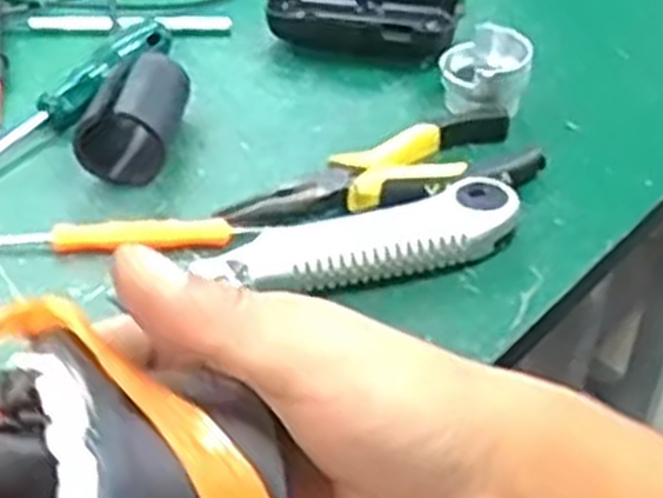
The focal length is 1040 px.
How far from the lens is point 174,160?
0.53 meters

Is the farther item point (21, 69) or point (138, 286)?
point (21, 69)

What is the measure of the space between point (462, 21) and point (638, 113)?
0.11m

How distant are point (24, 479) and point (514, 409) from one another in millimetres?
135

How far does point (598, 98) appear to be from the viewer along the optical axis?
1.849ft

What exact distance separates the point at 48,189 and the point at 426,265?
192 millimetres

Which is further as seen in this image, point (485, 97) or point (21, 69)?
point (21, 69)

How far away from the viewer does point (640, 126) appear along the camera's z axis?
54.4cm

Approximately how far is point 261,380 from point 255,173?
0.27m

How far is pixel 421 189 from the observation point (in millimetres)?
483

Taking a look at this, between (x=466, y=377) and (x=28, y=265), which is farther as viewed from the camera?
(x=28, y=265)

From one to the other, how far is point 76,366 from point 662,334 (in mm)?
1100

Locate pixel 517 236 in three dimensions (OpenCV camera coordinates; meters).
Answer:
(0.086, -0.006, 0.477)

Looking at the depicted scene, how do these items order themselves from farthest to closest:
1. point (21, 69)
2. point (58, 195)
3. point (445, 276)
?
point (21, 69), point (58, 195), point (445, 276)

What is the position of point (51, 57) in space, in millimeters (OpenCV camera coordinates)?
(-160, -109, 593)

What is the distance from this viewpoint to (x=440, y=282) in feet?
1.48

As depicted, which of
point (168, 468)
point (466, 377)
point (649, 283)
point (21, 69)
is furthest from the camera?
point (649, 283)

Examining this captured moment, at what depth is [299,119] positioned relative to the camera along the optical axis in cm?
54.6

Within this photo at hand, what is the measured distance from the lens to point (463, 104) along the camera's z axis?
53.6cm

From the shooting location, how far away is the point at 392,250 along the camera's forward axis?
442 millimetres

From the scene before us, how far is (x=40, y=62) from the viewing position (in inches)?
23.27

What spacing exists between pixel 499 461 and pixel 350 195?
0.22m

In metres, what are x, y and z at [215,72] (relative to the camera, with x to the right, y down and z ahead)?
(-0.065, -0.099, 0.583)
